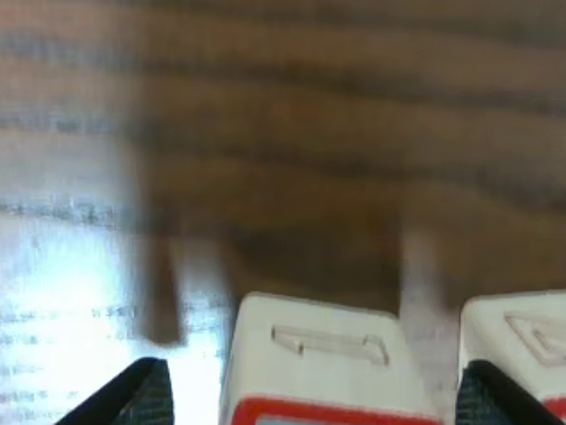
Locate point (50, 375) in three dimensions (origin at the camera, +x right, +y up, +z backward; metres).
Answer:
(-0.042, -0.029, -0.108)

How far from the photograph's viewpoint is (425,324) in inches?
4.22

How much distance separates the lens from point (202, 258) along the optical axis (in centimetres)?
10.2

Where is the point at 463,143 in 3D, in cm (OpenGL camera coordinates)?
(3.1, 1.2, -9.7)

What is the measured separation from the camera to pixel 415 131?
96 millimetres

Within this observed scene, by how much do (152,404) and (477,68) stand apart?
0.241 ft

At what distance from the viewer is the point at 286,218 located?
3.94 inches

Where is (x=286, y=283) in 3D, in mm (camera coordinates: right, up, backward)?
(1, -12, -104)

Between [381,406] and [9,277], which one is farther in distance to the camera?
[9,277]

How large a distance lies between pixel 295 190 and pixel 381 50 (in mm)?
27

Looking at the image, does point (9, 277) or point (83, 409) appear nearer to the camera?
point (83, 409)

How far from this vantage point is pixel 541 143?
0.098m

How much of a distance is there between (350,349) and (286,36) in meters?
0.050

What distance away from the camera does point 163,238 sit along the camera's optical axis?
100mm

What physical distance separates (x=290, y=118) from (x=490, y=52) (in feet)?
0.114

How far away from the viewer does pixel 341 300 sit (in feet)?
0.345

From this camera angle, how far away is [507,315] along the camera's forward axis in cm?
9.8

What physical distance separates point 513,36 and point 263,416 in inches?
2.76

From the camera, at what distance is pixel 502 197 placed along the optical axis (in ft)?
0.330
